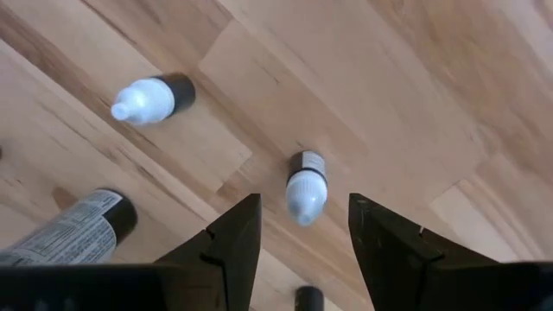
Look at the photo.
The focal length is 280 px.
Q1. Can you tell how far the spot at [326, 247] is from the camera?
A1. 16.8 cm

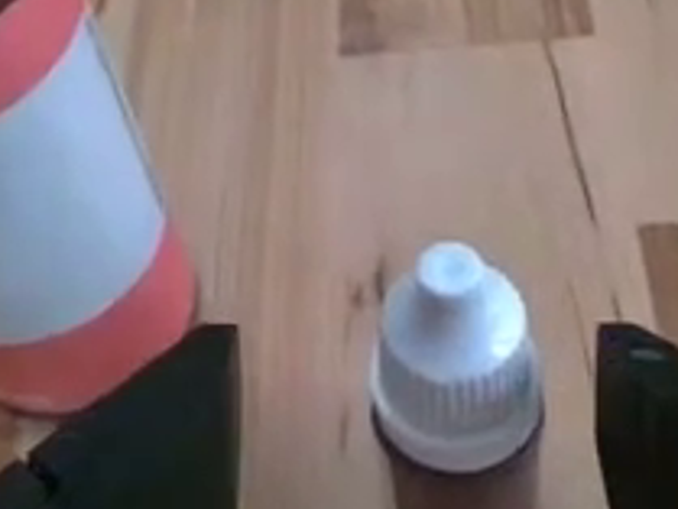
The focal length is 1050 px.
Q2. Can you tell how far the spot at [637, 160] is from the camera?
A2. 15.9 cm

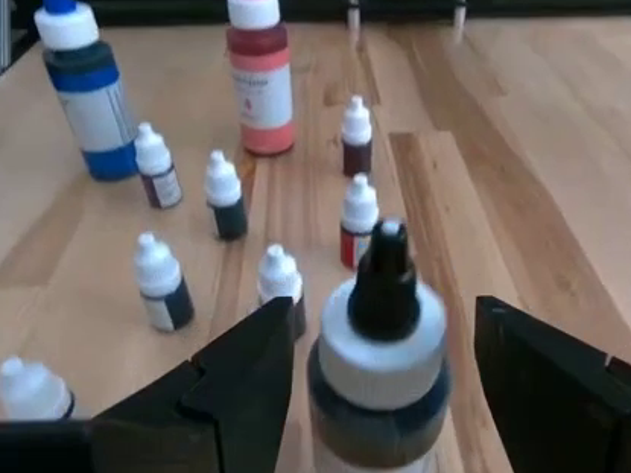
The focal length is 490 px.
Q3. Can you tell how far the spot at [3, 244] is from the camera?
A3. 27.0 cm

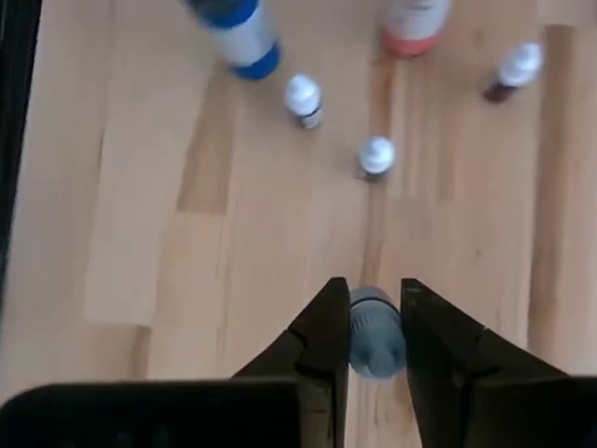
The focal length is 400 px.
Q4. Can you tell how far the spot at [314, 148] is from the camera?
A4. 24.1 cm

